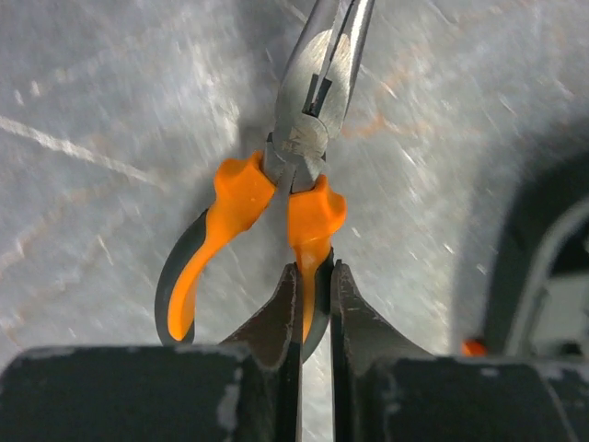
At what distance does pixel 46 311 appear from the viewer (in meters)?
0.19

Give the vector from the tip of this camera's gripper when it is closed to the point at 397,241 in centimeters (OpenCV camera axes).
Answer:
(3.4, -1.0, 1.8)

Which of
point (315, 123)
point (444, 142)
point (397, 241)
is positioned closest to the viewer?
point (315, 123)

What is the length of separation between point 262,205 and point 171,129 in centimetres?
4.6

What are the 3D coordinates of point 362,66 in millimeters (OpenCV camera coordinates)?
(22, -50, 129)

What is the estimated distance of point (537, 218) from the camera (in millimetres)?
136

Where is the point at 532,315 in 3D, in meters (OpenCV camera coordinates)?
(0.091, 0.036, 0.145)

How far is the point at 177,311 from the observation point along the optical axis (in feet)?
0.48

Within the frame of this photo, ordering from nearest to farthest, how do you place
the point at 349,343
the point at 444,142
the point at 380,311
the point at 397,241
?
the point at 349,343 < the point at 444,142 < the point at 397,241 < the point at 380,311

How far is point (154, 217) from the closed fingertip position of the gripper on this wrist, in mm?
68

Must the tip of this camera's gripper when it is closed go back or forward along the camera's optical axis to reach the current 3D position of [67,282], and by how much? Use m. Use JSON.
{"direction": "forward", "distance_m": 0.029}

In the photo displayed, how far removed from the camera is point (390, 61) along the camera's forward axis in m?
0.13

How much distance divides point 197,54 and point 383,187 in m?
0.08

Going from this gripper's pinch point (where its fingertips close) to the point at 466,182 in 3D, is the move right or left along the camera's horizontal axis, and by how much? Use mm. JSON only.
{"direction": "right", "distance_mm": 58}

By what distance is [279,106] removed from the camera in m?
0.11

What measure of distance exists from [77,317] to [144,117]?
0.11 m

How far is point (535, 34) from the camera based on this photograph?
12.2cm

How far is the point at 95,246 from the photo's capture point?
16.8 cm

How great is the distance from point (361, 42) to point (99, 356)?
0.326 feet

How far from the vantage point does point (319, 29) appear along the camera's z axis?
0.10 metres

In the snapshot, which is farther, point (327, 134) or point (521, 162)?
point (521, 162)

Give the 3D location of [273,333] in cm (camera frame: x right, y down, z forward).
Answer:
(-0.4, 2.3, 8.3)

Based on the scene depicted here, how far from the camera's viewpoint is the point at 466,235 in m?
0.17

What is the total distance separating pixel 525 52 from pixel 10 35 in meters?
0.16

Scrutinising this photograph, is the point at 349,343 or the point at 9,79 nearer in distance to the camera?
the point at 349,343

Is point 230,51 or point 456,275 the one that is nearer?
point 230,51

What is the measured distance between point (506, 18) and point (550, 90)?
0.103 feet
